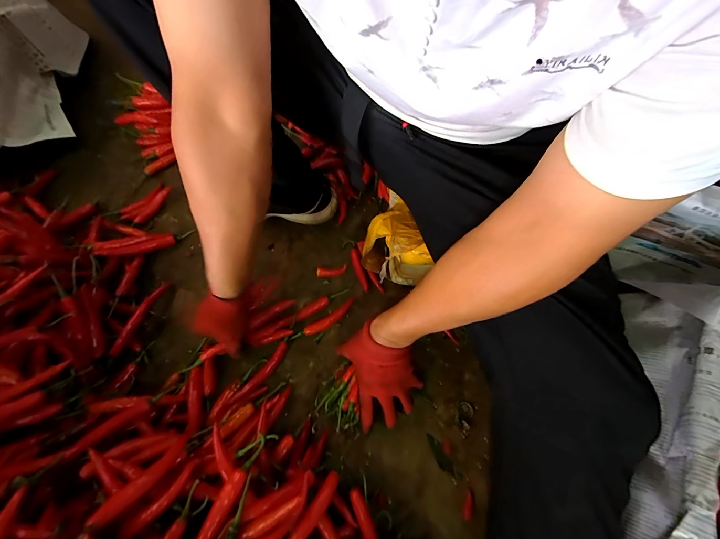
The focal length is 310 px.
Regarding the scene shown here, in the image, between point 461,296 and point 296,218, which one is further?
point 296,218

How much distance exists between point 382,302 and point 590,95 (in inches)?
16.91

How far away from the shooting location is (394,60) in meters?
0.240

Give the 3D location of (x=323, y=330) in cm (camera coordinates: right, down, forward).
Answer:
(-6.4, 10.6, 55.0)

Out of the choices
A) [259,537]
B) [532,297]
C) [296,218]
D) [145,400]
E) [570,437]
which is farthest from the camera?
[296,218]

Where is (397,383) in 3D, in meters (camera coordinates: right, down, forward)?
(0.054, 0.163, 0.447)

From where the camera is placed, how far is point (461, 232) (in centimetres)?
38.4

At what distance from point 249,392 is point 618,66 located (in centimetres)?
55.9

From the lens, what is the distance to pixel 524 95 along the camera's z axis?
0.711 ft

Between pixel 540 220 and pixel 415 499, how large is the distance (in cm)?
43.4

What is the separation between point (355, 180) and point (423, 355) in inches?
14.82

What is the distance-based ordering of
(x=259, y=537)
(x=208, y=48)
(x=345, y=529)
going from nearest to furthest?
(x=208, y=48) < (x=259, y=537) < (x=345, y=529)

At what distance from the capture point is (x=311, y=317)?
1.846 ft

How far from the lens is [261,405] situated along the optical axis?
19.49 inches

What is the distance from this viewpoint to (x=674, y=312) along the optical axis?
1.367ft

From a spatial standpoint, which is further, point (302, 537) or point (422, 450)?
point (422, 450)

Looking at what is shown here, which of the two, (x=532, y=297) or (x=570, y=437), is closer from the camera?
(x=532, y=297)

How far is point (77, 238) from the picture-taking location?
0.609 m

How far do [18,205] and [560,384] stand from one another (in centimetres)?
101.0

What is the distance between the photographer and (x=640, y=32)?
16.2 cm

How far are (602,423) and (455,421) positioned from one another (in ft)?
0.725

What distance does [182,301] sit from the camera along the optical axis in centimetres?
57.4

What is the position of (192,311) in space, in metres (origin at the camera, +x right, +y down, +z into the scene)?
(-0.304, 0.076, 0.567)
